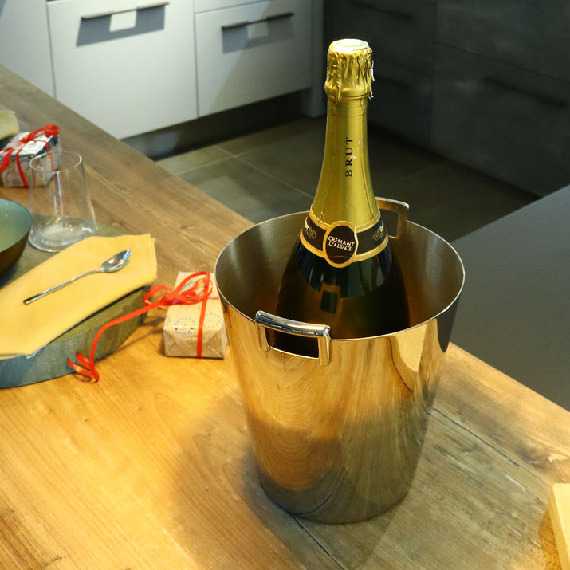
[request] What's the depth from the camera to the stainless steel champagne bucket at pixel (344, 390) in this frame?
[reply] 90.2 cm
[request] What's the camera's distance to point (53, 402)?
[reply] 108.4 cm
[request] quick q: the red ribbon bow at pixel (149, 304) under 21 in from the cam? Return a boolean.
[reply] False
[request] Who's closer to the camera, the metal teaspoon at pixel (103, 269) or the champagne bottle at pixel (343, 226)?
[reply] The champagne bottle
